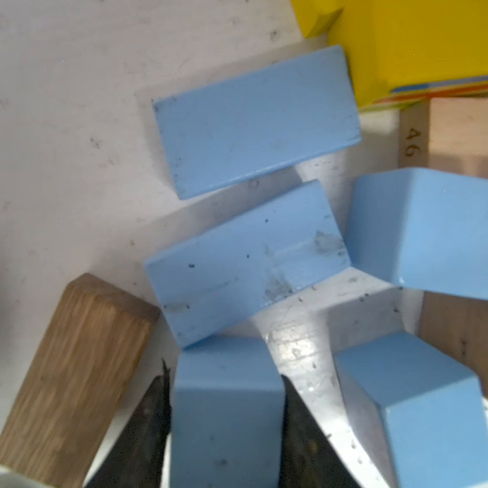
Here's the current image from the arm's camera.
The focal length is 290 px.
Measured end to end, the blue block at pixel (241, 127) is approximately 2.3 inches.
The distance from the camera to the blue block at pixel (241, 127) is 3.4 inches.
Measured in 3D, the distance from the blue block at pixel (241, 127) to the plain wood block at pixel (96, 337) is 2.9 inches.
